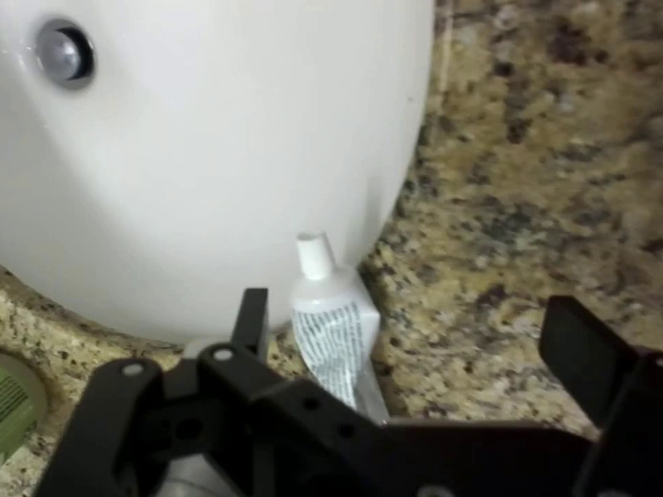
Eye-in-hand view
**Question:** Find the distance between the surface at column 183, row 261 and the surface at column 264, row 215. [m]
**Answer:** It comes to 0.065 m.

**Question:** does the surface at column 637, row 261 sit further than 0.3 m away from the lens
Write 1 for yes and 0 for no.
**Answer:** 0

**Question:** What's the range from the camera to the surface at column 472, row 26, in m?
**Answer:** Depth: 0.208 m.

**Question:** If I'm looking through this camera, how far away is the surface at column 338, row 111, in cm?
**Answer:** It's 24.1 cm away.

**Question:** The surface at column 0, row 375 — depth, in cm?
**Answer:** Around 31.5 cm.

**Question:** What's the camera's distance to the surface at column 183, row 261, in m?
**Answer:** Approximately 0.304 m.

